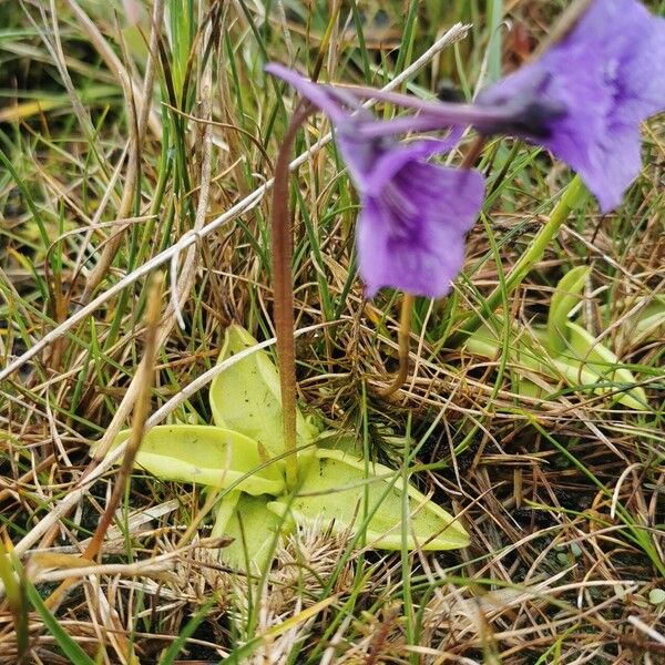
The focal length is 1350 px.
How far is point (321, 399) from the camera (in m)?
0.285
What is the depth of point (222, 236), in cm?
30.6
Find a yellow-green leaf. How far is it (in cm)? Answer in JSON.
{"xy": [368, 497], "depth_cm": 25.9}
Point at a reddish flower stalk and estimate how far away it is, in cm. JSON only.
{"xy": [284, 293], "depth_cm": 23.7}
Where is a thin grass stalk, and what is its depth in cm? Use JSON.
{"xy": [135, 432], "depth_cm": 21.7}
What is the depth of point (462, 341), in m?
0.299
